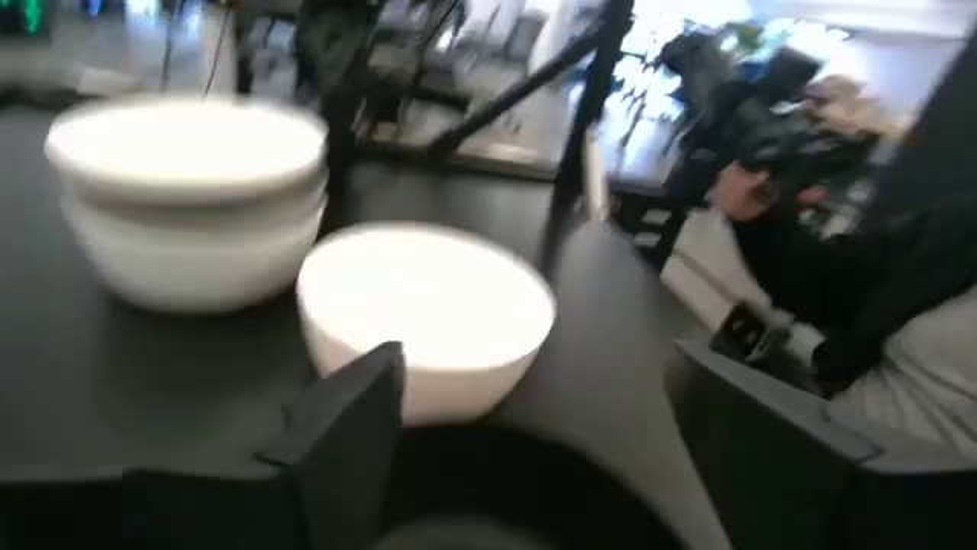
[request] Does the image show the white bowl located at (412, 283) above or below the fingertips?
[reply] In the image, the white bowl located at (412, 283) is above the fingertips.
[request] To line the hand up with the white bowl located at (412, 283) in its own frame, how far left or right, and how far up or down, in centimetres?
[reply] You'd move 7.3cm left and 7.9cm down.
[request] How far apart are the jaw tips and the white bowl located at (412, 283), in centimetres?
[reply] Something like 28.8cm.
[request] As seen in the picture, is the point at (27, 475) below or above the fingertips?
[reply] In the picture, the point at (27, 475) is below the fingertips.
